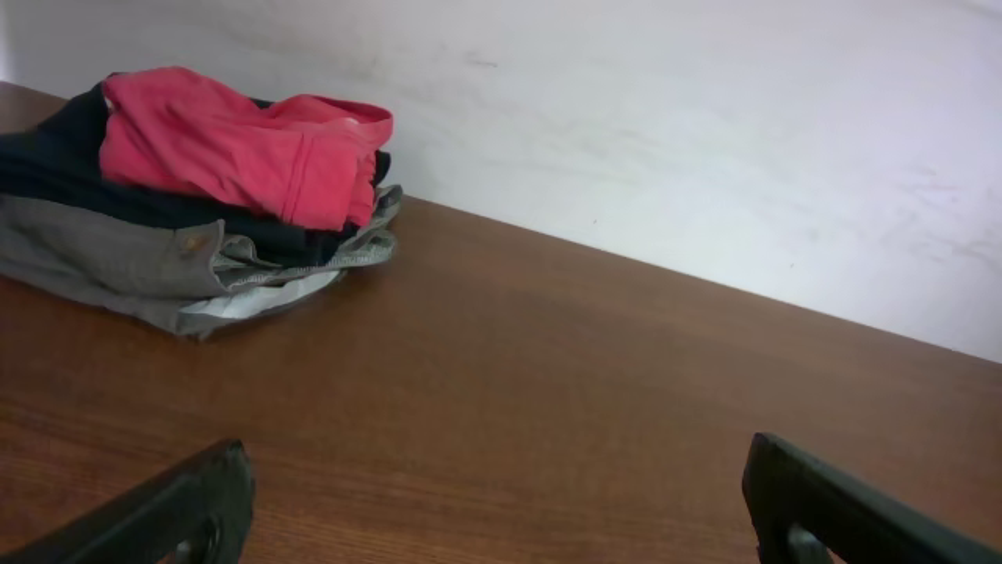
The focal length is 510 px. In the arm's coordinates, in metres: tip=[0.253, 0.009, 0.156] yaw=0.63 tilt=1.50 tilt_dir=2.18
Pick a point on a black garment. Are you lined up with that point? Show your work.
Black garment: pixel (50, 163)
Where the gripper would land if lowered vertically: below the picture
Error right in the picture ≈ -0.289 m
Error up in the picture ≈ 0.272 m
Picture right, in the arm's axes = (cos(yaw), sin(yaw)) = (cos(0.63), sin(0.63)) = (0.808, 0.589)
Picture up, in the arm's axes = (-sin(yaw), cos(yaw)) = (-0.589, 0.808)
Move = error right × picture right + error up × picture up = -0.289 × (0.808, 0.589) + 0.272 × (-0.589, 0.808) = (-0.394, 0.050) m
Target = tip + move = (0.253, 0.009) + (-0.394, 0.050) = (-0.141, 0.059) m
Distance to move = √((-0.394)² + 0.050²) = 0.397 m
Lined up (within 0.02 m)? 0.397 ≥ 0.02, so no
